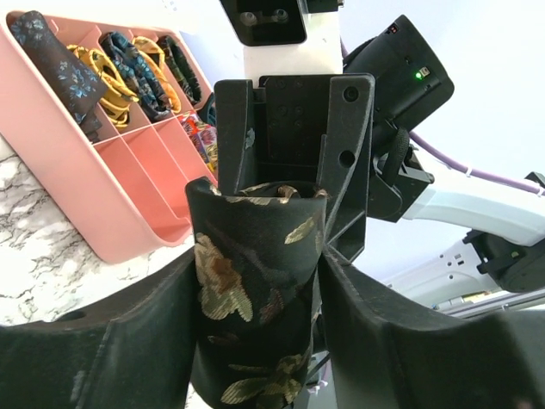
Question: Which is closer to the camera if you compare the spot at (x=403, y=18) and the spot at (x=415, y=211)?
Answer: The spot at (x=403, y=18)

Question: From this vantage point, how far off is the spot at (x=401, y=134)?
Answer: Approx. 10.8 in

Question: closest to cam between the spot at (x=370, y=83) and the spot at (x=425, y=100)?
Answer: The spot at (x=370, y=83)

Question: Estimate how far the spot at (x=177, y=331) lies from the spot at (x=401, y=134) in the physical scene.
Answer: Approx. 9.3 in

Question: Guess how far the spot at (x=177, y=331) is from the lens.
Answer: Approx. 4.1 in

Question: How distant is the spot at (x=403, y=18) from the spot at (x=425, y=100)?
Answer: Approx. 2.3 in

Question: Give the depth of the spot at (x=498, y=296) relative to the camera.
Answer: Approx. 28.4 in

